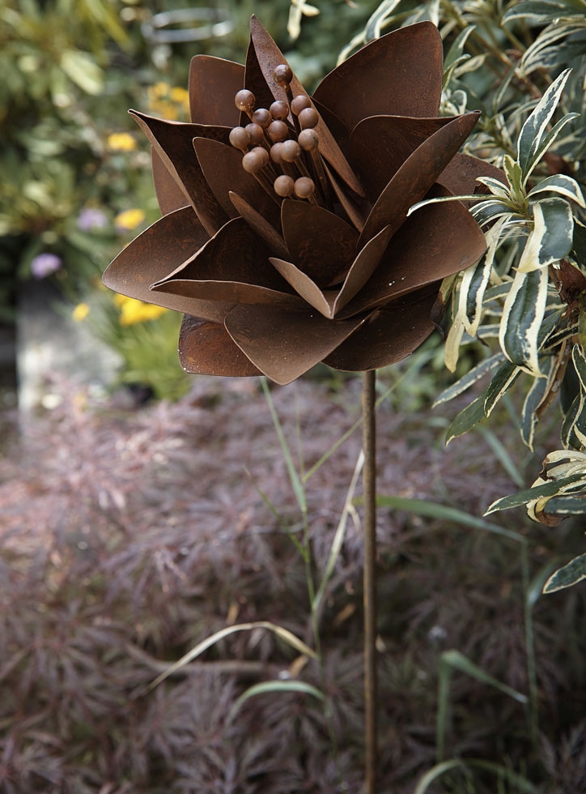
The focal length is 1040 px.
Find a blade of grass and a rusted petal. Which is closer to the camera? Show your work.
Blade of grass: at (227, 632), depth: about 91.3 cm
Rusted petal: at (321, 128), depth: about 66.0 cm
Depths: 66.0 < 91.3
Answer: rusted petal
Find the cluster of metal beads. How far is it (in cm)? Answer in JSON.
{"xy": [282, 143], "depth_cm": 62.6}
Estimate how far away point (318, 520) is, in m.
1.111
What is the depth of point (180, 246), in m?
0.705
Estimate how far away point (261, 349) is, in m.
0.653
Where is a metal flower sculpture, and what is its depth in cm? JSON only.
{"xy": [304, 208], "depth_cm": 63.6}
